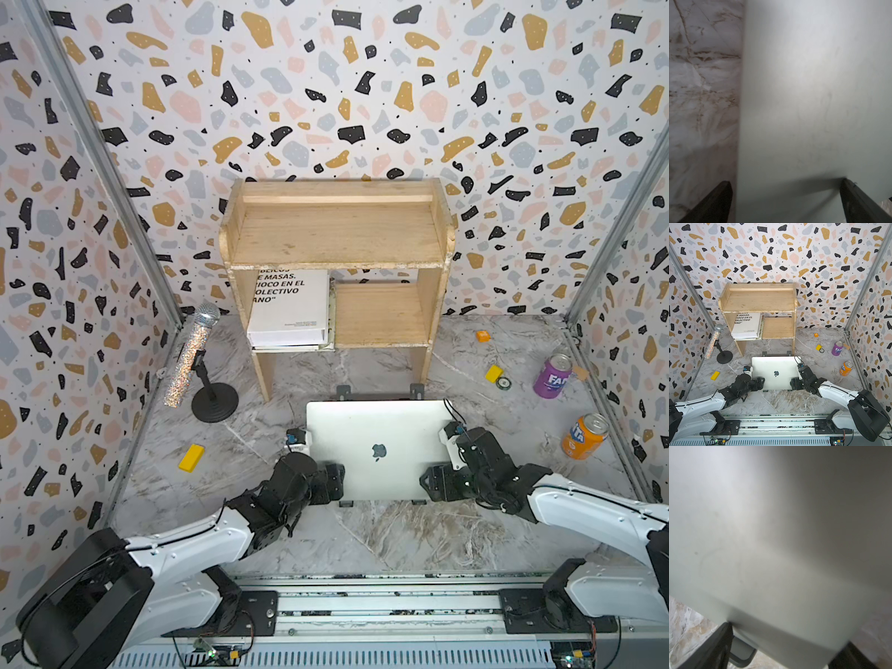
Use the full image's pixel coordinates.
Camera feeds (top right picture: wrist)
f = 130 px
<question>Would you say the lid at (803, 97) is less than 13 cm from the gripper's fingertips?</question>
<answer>Yes.</answer>
